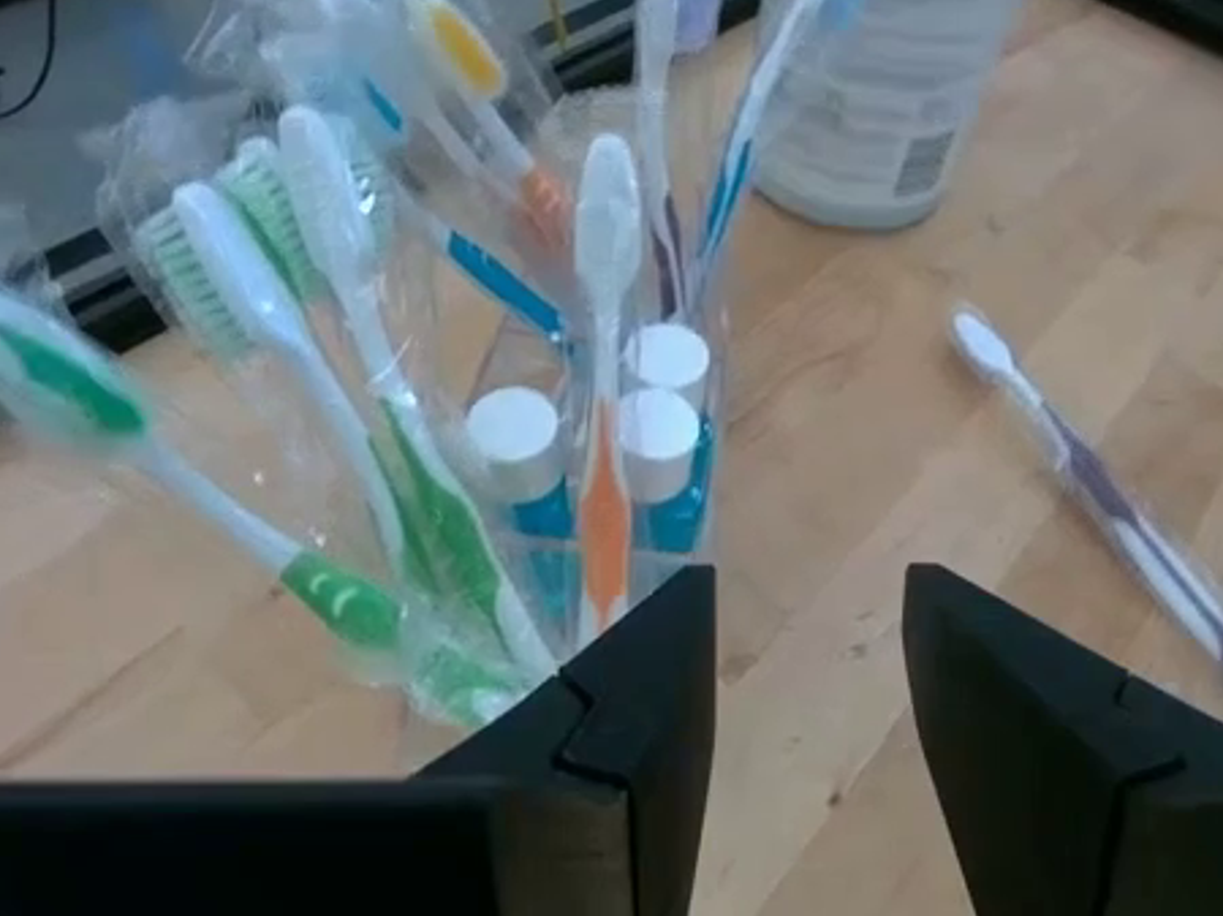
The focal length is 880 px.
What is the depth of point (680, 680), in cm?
7.6
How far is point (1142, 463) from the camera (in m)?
0.352
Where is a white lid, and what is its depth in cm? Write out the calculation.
Position in the image: (515, 419)
Edge pixels: (495, 390), (548, 494)
Size in pixels = √((548 - 495)² + (494 - 390)²) = 117 px
True size ≈ 2.9 cm
Distance from the camera = focal length × true size / size in pixels = 880 × 2.9 / 117 = 21.8 cm
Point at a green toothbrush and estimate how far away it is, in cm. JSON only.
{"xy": [50, 376], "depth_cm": 11.3}
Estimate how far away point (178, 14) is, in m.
1.881
